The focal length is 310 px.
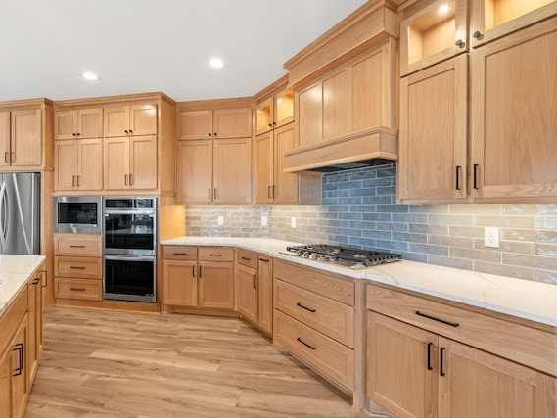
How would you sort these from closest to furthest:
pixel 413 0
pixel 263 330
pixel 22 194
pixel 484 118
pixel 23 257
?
pixel 484 118 < pixel 413 0 < pixel 23 257 < pixel 263 330 < pixel 22 194

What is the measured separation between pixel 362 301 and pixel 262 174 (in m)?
2.09

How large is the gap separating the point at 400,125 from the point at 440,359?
1.38 metres

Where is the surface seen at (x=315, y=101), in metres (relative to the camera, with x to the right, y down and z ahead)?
(0.32, -0.92, 2.68)

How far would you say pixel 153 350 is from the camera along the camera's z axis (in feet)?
9.03

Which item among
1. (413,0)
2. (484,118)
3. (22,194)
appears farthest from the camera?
(22,194)

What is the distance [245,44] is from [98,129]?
2.35 metres

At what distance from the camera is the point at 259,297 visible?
3.07m

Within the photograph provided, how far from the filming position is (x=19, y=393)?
1.65 metres

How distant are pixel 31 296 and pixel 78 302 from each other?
2.16 meters

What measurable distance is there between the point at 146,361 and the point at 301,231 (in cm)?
192

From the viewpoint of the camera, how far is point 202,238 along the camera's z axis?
159 inches

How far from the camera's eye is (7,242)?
3789 millimetres

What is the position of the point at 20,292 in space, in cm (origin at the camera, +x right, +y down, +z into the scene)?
(-132, 42, 157)

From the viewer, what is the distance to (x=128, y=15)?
2164 mm

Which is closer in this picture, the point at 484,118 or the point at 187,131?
the point at 484,118

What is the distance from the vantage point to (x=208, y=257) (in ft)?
11.6

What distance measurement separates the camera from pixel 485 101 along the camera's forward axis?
5.32 feet

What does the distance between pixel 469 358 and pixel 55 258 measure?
4.37m

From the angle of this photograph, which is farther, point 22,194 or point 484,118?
point 22,194

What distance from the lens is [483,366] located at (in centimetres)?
137

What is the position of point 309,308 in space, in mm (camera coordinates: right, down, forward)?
(233, 744, 2331)

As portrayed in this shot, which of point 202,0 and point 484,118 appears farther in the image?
point 202,0
